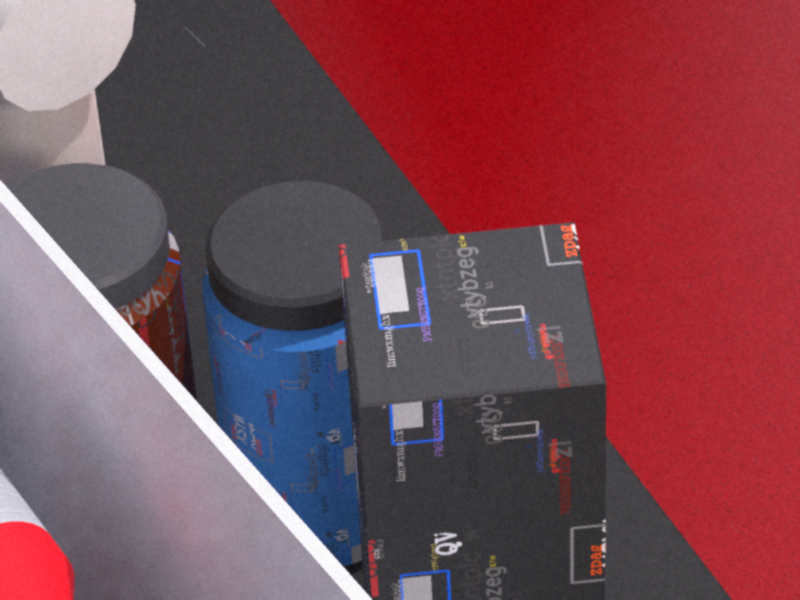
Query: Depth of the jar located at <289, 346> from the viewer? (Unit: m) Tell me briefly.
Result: The jar located at <289, 346> sits about 1.039 m away.
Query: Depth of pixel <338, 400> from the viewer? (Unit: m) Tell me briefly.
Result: Pixel <338, 400> sits about 1.059 m away.
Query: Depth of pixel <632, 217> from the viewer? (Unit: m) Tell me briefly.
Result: Pixel <632, 217> sits about 2.208 m away.
